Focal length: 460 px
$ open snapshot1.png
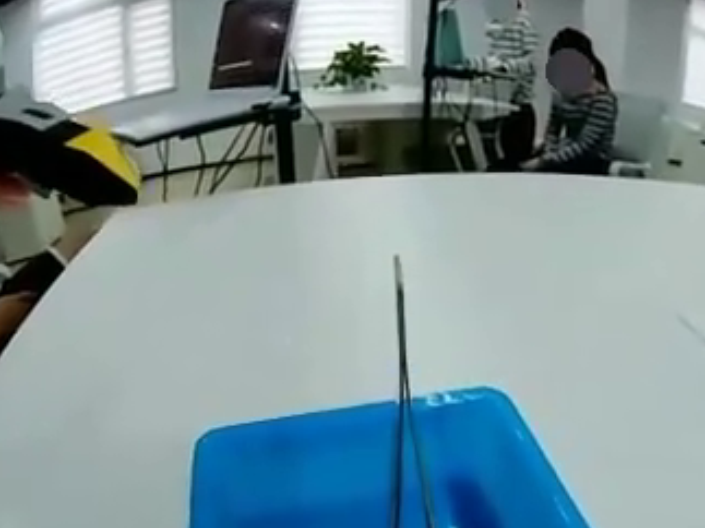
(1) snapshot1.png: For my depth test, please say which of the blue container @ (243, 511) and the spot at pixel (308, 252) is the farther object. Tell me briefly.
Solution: The spot at pixel (308, 252) sits farther back.
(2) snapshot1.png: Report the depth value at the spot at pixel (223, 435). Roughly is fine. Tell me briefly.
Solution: About 6 in from the camera.
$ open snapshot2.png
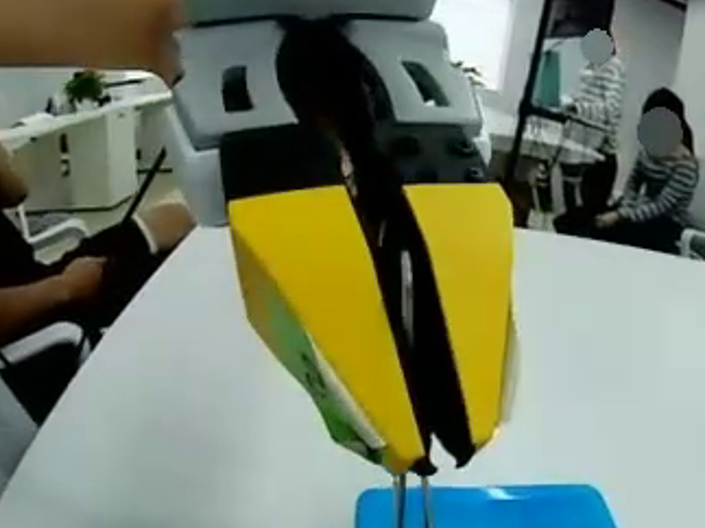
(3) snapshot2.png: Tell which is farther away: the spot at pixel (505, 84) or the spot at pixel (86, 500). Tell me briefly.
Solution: The spot at pixel (505, 84) lies farther out.
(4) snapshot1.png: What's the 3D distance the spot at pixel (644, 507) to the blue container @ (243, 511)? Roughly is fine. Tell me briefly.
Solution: Looks like 7 in.
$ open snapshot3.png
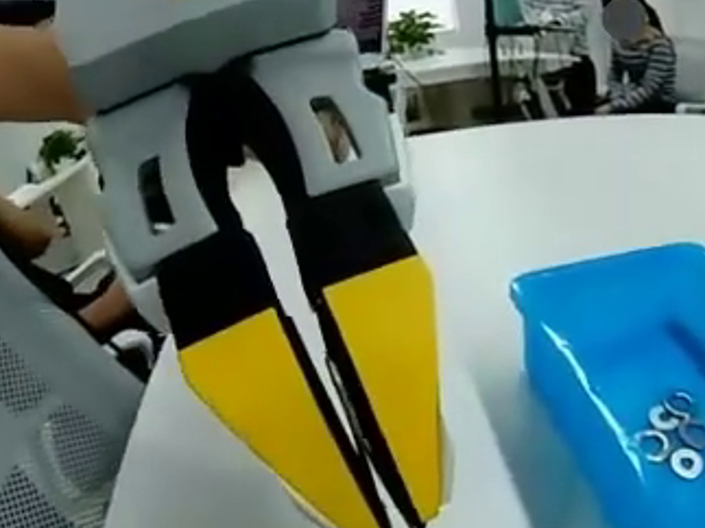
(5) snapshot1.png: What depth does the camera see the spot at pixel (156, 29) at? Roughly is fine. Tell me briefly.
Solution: 147 in or so.
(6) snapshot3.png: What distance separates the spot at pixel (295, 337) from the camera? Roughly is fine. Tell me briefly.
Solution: Maybe 3 in.
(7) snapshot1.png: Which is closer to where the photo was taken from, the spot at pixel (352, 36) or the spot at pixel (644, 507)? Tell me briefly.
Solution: Looks like the spot at pixel (644, 507).
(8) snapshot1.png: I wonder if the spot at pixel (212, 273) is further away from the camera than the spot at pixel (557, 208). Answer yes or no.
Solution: No.
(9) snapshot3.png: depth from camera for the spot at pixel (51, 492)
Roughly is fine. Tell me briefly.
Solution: Close to 8 in.
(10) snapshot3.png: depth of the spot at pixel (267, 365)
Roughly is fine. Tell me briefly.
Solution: About 3 in from the camera.
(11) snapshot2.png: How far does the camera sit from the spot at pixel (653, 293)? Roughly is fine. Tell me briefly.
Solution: Somewhere near 21 in.
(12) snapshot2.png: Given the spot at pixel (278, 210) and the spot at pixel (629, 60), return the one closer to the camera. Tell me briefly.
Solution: The spot at pixel (278, 210), by the look of it.
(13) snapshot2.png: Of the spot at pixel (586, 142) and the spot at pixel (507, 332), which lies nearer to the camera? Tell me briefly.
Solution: Looks like the spot at pixel (507, 332).
